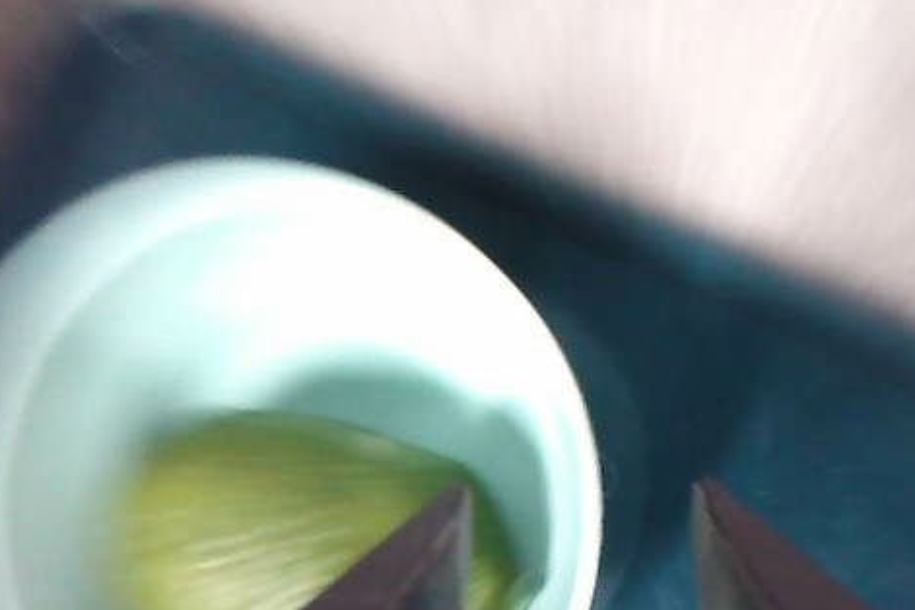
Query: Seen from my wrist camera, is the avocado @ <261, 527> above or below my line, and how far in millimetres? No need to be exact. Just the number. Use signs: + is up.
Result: -20
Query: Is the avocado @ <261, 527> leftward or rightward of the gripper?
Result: left
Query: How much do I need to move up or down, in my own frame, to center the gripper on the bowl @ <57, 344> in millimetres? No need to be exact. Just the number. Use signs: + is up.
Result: 3
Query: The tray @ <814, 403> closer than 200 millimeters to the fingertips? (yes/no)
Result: yes
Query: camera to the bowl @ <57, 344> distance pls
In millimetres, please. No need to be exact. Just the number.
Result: 171
